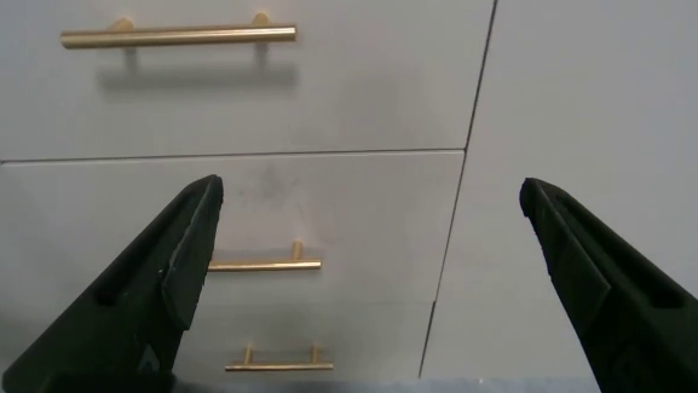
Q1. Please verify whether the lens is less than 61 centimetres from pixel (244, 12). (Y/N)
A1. Y

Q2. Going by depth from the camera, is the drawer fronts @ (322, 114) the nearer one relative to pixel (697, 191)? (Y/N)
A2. Y

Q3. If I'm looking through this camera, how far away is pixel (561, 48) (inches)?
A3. Pixel (561, 48) sits about 11.6 inches away.

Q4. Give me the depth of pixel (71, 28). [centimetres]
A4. Roughly 28.1 centimetres.

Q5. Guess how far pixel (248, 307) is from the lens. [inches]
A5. It's roughly 20.3 inches from the lens.

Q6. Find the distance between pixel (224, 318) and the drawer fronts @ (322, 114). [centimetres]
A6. Looks like 34.6 centimetres.

